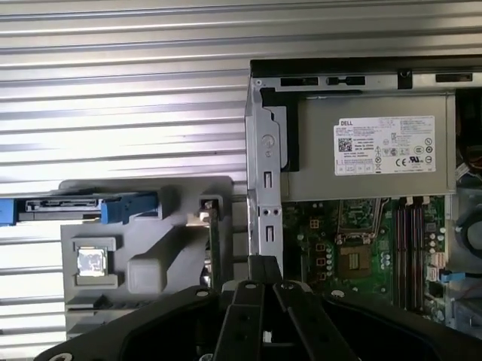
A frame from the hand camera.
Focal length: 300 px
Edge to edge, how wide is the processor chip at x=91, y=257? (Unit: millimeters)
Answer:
36
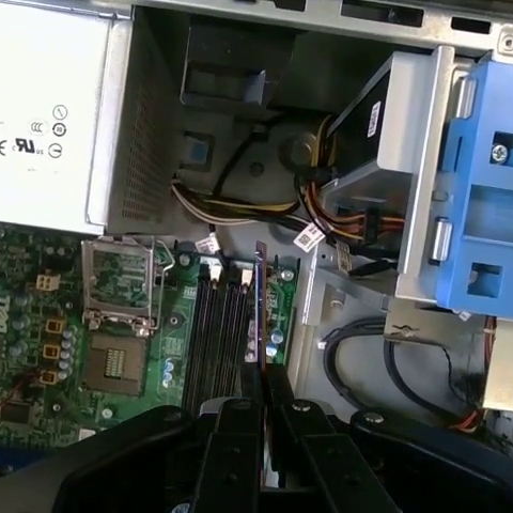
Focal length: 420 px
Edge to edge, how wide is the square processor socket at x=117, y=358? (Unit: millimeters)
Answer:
41
